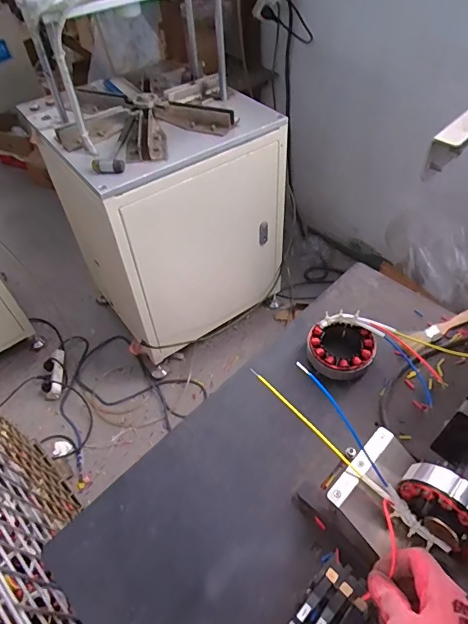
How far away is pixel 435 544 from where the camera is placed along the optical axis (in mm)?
417

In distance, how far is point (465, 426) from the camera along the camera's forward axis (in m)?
0.41

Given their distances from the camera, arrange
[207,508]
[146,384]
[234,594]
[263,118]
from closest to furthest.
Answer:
[234,594] < [207,508] < [263,118] < [146,384]

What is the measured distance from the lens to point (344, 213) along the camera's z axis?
1806 mm

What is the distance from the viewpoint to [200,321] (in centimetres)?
144.2

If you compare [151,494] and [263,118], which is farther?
[263,118]

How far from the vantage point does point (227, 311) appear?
1.49m

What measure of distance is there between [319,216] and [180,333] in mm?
889

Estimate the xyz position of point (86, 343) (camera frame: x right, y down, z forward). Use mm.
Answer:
(-551, 118, 1626)

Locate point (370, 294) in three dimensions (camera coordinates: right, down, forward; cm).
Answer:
(21.0, -2.6, 67.1)

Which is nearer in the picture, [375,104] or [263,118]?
[263,118]

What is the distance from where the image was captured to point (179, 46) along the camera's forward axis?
1449 millimetres

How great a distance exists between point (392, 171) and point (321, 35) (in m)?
0.51

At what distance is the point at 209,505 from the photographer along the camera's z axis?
0.49 metres

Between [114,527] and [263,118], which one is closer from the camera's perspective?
[114,527]

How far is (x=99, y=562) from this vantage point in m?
0.46

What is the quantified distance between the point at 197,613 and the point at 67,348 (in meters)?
1.35

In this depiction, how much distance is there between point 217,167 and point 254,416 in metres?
0.75

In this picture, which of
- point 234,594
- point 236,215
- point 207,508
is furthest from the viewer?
point 236,215

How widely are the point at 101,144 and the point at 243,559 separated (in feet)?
3.18

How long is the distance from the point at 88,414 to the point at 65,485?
0.989ft

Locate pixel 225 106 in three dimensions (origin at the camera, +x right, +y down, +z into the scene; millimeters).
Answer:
(-22, -542, 1148)

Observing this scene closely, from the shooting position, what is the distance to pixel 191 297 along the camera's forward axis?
53.17 inches
